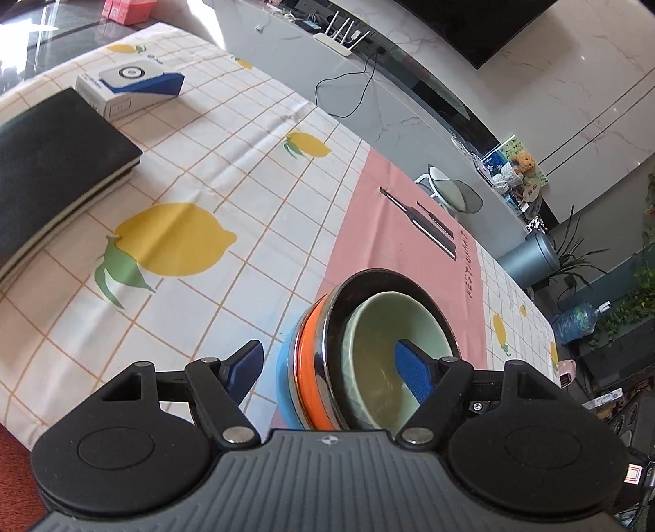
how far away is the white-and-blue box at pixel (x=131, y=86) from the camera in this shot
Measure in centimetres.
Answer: Measured from the camera, the white-and-blue box at pixel (x=131, y=86) is 22 cm away.
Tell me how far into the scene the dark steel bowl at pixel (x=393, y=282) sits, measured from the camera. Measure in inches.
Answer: The camera sees the dark steel bowl at pixel (x=393, y=282) at a depth of 7 in.
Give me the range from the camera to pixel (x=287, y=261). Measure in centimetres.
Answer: Looking through the camera, pixel (x=287, y=261) is about 27 cm away.
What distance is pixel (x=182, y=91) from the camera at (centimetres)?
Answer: The camera is separated from pixel (x=182, y=91) by 30 cm.
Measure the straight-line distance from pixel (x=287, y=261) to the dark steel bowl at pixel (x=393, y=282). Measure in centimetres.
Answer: As the crow flies, pixel (x=287, y=261) to the dark steel bowl at pixel (x=393, y=282) is 11 cm.
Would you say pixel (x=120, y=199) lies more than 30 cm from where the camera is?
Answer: No
